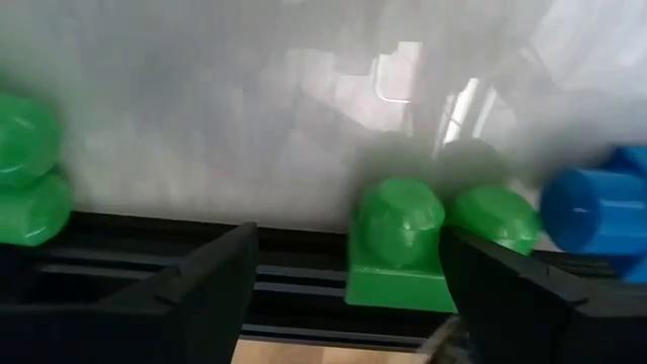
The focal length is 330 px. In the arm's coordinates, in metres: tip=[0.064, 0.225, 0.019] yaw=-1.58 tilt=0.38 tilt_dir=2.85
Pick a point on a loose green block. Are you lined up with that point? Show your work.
Loose green block: at (397, 241)
Spot straight below the gripper: (355, 225)
Offset right in the image ~ 0.014 m
Offset up in the image ~ 0.003 m
Image right, in the arm's axes = (cos(yaw), sin(yaw)) = (cos(-1.58), sin(-1.58)) = (-0.009, -1.000)
Image up, in the arm's axes = (-sin(yaw), cos(yaw)) = (1.000, -0.009)
Move = offset right * image right + offset up * image up = 0.014 * (-0.009, -1.000) + 0.003 * (1.000, -0.009) = (0.003, -0.014) m
New position = tip + move = (0.064, 0.225) + (0.003, -0.014) = (0.067, 0.211) m
Length of the move = sqrt(0.003**2 + (-0.014)**2) = 0.014 m
Lined up (within 0.02 m)? 0.014 < 0.02, so yes
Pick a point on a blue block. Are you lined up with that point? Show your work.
Blue block: at (601, 206)
Spot straight below the gripper: (355, 225)
Offset right in the image ~ 0.073 m
Offset up in the image ~ 0.017 m
Image right, in the arm's axes = (cos(yaw), sin(yaw)) = (cos(-1.58), sin(-1.58)) = (-0.009, -1.000)
Image up, in the arm's axes = (-sin(yaw), cos(yaw)) = (1.000, -0.009)
Move = offset right * image right + offset up * image up = 0.073 * (-0.009, -1.000) + 0.017 * (1.000, -0.009) = (0.016, -0.073) m
New position = tip + move = (0.064, 0.225) + (0.016, -0.073) = (0.080, 0.152) m
Length of the move = sqrt(0.016**2 + (-0.073)**2) = 0.075 m
Lined up (within 0.02 m)? 0.075 >= 0.02, so no
